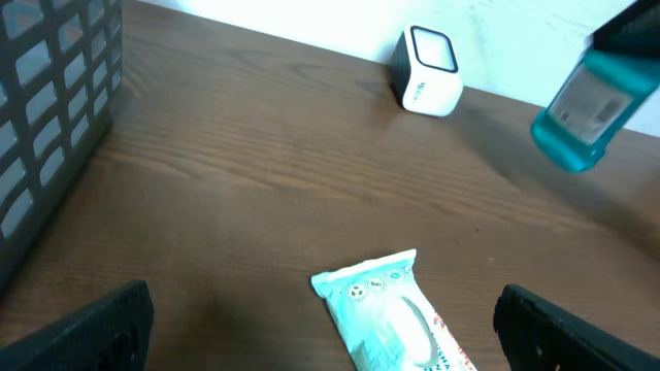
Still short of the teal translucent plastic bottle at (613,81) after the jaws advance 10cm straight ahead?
Yes
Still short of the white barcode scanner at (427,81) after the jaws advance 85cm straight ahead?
No
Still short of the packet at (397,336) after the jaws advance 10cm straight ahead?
No
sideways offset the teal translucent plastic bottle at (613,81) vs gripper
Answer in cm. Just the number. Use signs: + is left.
-23.9
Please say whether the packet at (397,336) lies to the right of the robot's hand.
Yes
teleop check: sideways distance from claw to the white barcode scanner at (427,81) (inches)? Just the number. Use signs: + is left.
-5.1
